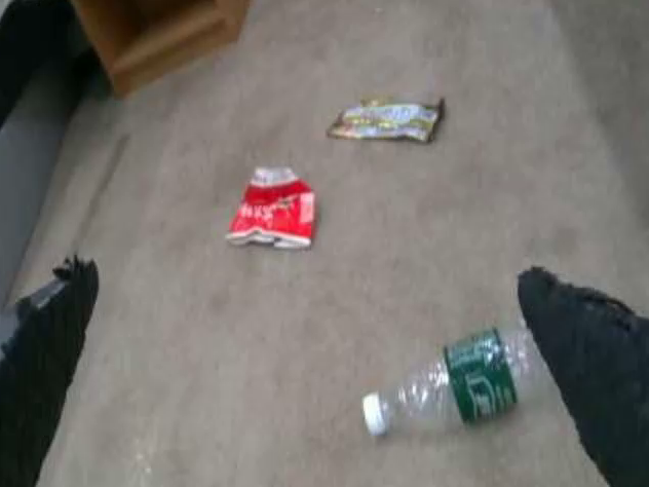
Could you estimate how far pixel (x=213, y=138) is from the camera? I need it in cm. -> approx. 107.5 cm
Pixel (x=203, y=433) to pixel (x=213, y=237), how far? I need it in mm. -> approx. 309 mm
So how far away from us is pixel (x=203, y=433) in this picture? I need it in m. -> approx. 0.624 m
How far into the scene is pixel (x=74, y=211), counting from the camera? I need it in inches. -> approx. 44.5 in
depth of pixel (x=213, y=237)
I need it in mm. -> approx. 863 mm
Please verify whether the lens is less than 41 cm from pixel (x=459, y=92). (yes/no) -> no
